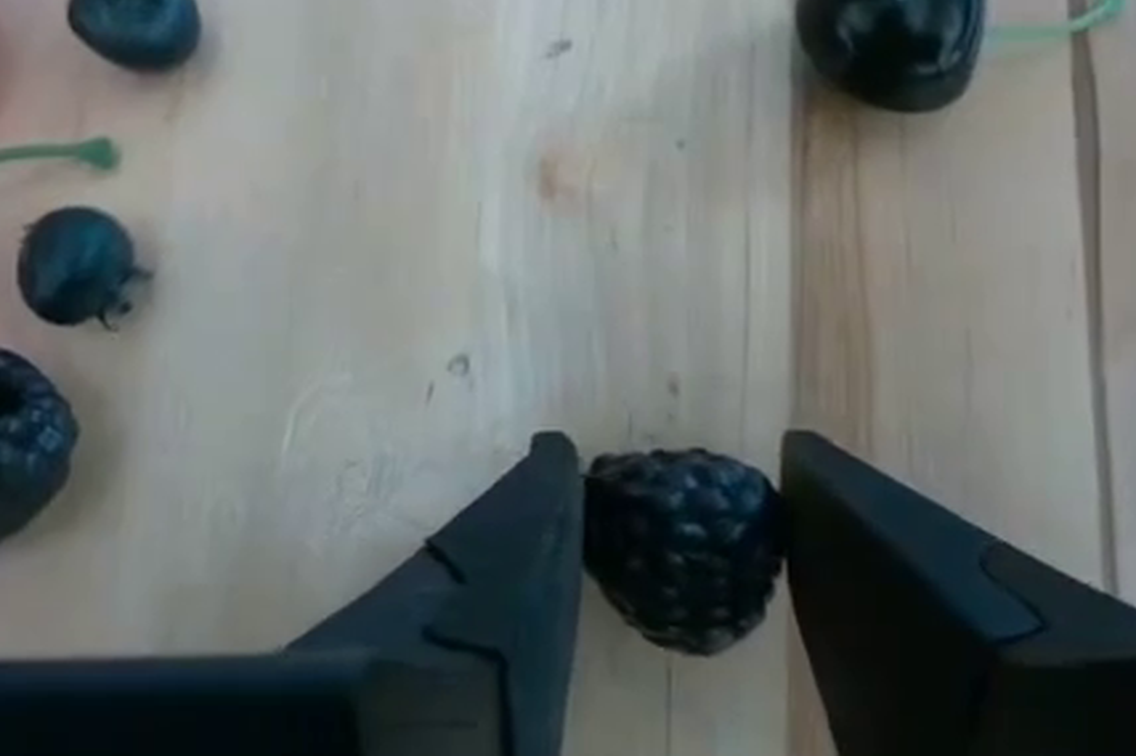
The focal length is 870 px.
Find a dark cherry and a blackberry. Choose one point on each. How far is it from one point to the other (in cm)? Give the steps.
Dark cherry: pixel (893, 17), depth: about 11.0 cm
Blackberry: pixel (683, 545), depth: about 9.7 cm
Gap across the image: about 7.0 cm
Depth gap = 11.0 - 9.7 = 1.3 cm
Distance = sqrt(gap across the image^2 + depth gap^2) = sqrt(7.0^2 + 1.3^2) = 7.1 cm
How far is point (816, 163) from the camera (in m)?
0.124
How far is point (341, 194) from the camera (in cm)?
11.8
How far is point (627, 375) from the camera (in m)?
0.117
